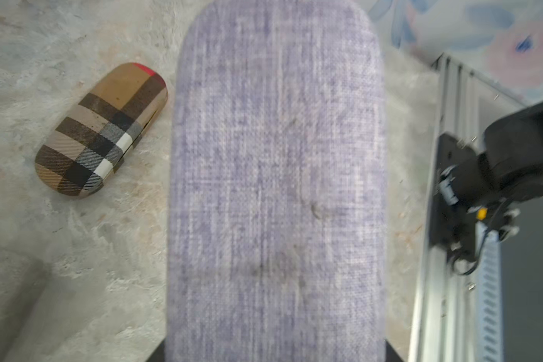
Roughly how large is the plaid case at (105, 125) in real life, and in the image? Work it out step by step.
Real span ≈ 15.7 cm
Edges: (54, 189), (150, 69)
Apparent span = √((150 − 54)² + (189 − 69)²) = 154 px
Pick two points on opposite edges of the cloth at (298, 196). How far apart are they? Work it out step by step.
Real span ≈ 5.6 cm
Edges: (170, 196), (385, 197)
Apparent span = √((385 − 170)² + (197 − 196)²) = 215 px
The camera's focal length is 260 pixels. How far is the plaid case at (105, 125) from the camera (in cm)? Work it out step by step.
Distance = focal length × real span / apparent span = 260 × 15.7 / 154 = 26.5 cm
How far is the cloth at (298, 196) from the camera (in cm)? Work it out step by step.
Distance = focal length × real span / apparent span = 260 × 5.6 / 215 = 6.8 cm
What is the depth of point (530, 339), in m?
0.353
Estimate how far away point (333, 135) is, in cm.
6.4
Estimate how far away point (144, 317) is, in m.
0.244
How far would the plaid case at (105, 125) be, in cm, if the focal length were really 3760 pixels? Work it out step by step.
Distance = focal length × real span / apparent span = 3760 × 15.7 / 154 = 383.3 cm
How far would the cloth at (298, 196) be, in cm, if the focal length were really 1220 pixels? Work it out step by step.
Distance = focal length × real span / apparent span = 1220 × 5.6 / 215 = 31.8 cm
